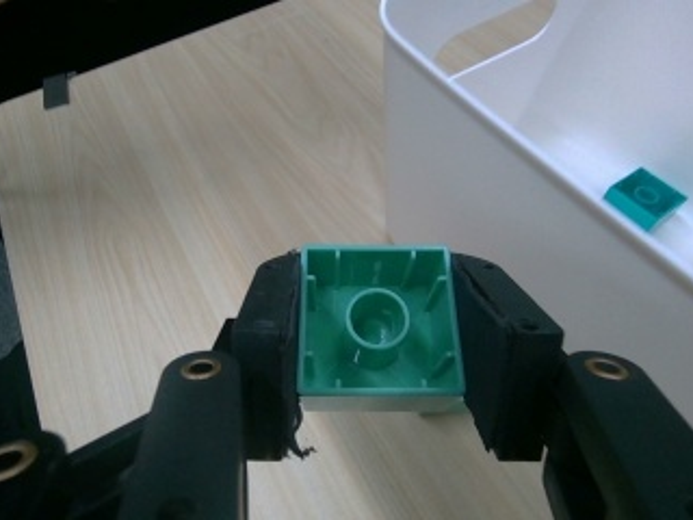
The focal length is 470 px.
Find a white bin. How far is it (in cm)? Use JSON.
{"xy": [648, 83], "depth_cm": 27.0}
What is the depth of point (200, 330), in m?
0.275
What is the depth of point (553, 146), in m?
0.324
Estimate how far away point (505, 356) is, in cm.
7.3
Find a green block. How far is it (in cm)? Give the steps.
Pixel: (642, 196)
Edge pixels: (624, 180), (668, 215)
Size in pixels = sqrt((668 - 624)^2 + (215 - 180)^2) = 56 px
Real size: about 3.2 cm
Distance = focal length * real size / size in pixels = 470 * 3.2 / 56 = 26.9 cm
